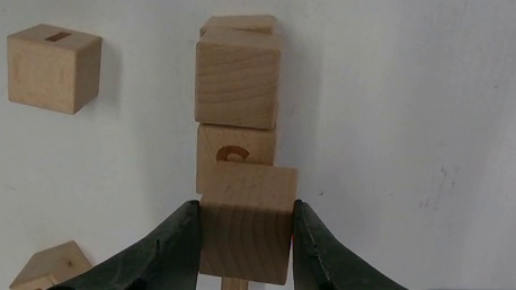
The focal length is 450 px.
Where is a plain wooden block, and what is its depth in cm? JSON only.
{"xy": [237, 61], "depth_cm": 15.5}
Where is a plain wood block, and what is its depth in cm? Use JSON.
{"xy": [56, 264], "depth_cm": 24.9}
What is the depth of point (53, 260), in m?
0.253
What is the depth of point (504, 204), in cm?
24.4
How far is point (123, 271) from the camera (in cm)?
8.6
